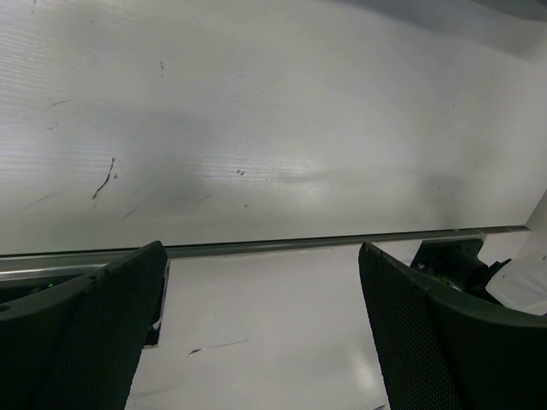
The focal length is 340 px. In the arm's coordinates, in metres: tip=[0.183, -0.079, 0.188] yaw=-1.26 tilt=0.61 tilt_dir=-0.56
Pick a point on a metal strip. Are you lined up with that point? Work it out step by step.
Metal strip: pixel (15, 266)
Going straight down, the gripper lands at: (169, 137)
Error right in the picture ~ -0.139 m
Error up in the picture ~ -0.089 m
Picture right, in the arm's axes = (cos(yaw), sin(yaw)) = (cos(-1.26), sin(-1.26)) = (0.306, -0.952)
Picture up, in the arm's axes = (-sin(yaw), cos(yaw)) = (0.952, 0.306)
Move = error right * picture right + error up * picture up = -0.139 * (0.306, -0.952) + (-0.089) * (0.952, 0.306) = (-0.127, 0.105) m
New position = tip + move = (0.183, -0.079) + (-0.127, 0.105) = (0.056, 0.026) m
Length of the move = sqrt((-0.127)**2 + 0.105**2) = 0.165 m
Lined up (within 0.02 m)? 0.165 >= 0.02, so no
